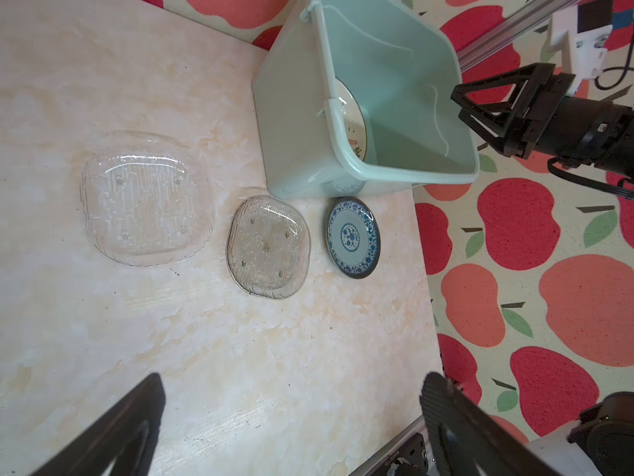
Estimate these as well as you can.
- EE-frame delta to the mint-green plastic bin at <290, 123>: left: 0.1 cm, up: 5.0 cm, forward: 32.3 cm
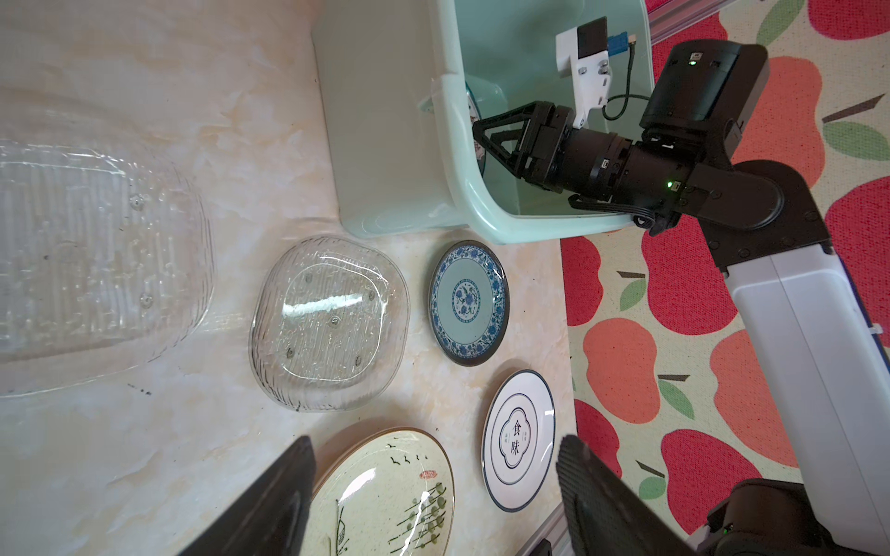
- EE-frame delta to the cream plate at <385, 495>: left: 5.2 cm, down: 24.8 cm, forward: 12.9 cm
